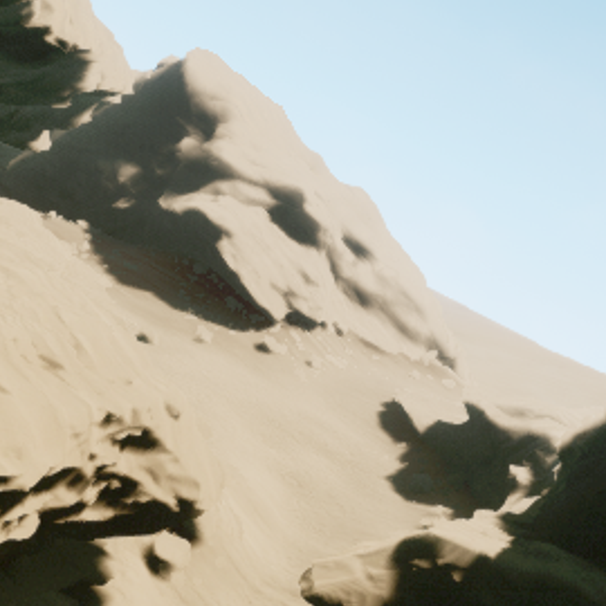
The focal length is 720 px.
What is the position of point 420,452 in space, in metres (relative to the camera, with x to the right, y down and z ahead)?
(7.76, 10.17, 47.31)

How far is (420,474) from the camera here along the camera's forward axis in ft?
139

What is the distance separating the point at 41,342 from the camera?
1712 centimetres

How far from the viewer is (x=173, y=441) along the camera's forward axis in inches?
756

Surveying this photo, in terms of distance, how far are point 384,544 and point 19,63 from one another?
16629 mm

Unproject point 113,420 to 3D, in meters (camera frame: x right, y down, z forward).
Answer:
(-4.72, 2.98, 17.28)

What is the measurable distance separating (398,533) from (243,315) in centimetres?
2734

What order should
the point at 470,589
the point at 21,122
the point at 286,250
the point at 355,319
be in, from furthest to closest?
the point at 355,319
the point at 286,250
the point at 21,122
the point at 470,589

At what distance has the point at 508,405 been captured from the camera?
4497 centimetres

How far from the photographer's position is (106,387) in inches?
696

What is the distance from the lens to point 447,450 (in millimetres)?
46785

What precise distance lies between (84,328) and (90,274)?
14.8 metres

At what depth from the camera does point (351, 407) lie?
52.6 metres

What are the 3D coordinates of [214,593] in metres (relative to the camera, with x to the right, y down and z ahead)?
(-3.22, 10.53, 24.47)

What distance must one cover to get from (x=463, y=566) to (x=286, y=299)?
43674 millimetres

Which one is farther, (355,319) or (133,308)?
(355,319)

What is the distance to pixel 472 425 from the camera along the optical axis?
46.9m

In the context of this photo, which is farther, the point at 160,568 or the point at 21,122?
the point at 21,122

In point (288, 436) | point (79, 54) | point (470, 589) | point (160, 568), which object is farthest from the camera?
point (288, 436)

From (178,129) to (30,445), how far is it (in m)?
64.0

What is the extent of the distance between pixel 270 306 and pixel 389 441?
15527 millimetres

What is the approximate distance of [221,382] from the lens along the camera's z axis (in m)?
45.3

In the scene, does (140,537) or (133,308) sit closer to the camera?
(140,537)
